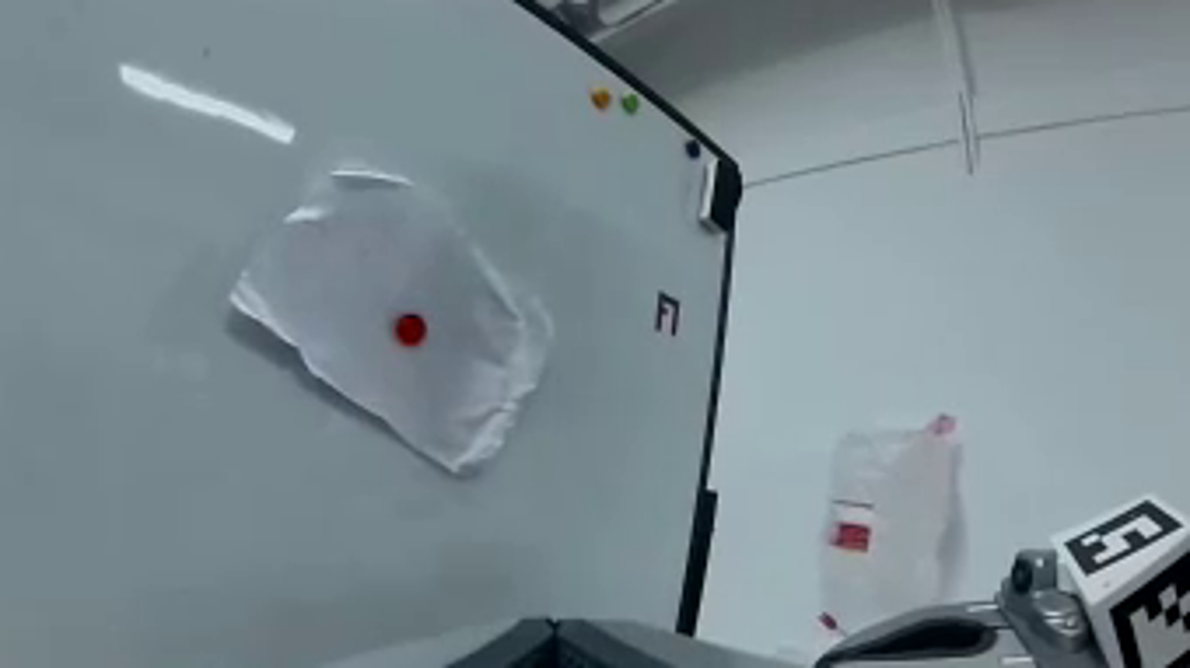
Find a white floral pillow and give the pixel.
I don't see the white floral pillow anywhere in the frame.
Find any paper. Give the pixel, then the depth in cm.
(460, 386), 53.3 cm
